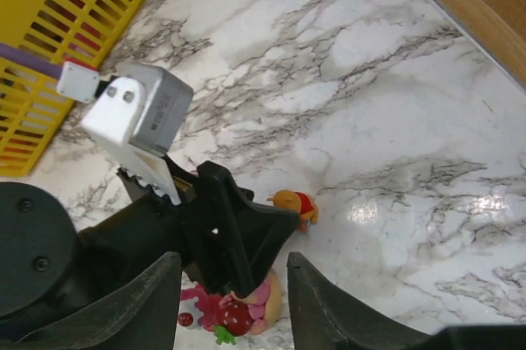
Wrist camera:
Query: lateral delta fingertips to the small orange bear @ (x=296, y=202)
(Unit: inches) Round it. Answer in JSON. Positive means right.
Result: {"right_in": 2}
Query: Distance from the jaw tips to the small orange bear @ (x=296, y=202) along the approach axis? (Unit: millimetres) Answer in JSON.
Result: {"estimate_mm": 138}
